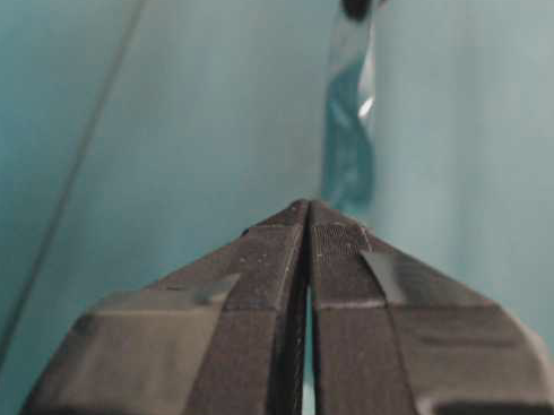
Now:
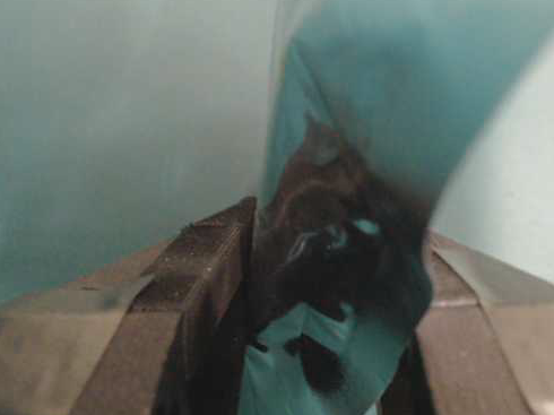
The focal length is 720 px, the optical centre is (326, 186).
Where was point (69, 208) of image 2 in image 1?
[215, 231]
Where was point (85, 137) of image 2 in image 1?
[220, 204]
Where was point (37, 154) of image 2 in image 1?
[201, 210]
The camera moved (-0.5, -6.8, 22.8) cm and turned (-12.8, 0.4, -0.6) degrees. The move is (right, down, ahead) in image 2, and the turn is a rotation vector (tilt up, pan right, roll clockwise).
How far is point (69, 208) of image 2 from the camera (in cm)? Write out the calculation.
Same point in image 1: (215, 231)
Lens distortion: small
Corrected for the turn = (215, 231) rotated by (12.8, -0.4, 0.6) degrees = (209, 68)
Shift in x = 209 − 69 = 140 px
Pixels from centre = 209 − 326 = -117 px
Depth = (focal length × move right − pixels from centre × move ahead) ÷ shift = (720 × (-0.5) − (-117) × 22.8) ÷ 140 = (-360 − (-2667.6)) ÷ 140 = 2307.6 ÷ 140 = 16.5 cm
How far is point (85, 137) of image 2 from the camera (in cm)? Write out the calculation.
Same point in image 1: (220, 204)
Lens distortion: small
Corrected for the turn = (220, 204) rotated by (12.8, -0.4, 0.6) degrees = (213, 40)
Shift in x = 213 − 85 = 128 px
Pixels from centre = 213 − 326 = -113 px
Depth = (focal length × move right − pixels from centre × move ahead) ÷ shift = (720 × (-0.5) − (-113) × 22.8) ÷ 128 = (-360 − (-2576.4)) ÷ 128 = 2216.4 ÷ 128 = 17.3 cm
